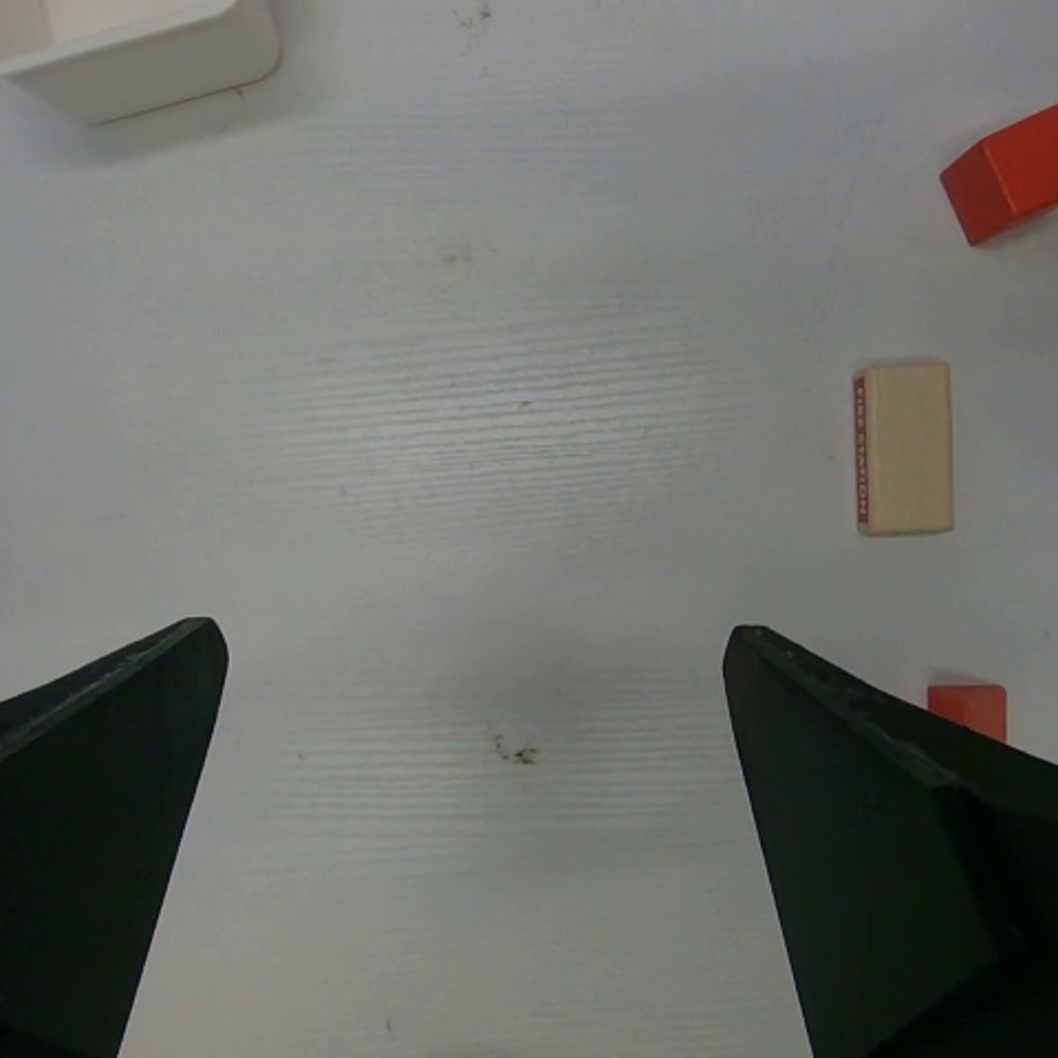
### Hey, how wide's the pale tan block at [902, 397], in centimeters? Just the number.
3.1

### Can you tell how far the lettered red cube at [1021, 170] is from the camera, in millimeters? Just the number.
277

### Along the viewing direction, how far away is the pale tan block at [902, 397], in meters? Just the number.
0.297

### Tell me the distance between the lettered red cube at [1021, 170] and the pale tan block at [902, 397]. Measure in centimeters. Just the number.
7.9

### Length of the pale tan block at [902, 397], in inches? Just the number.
2.3

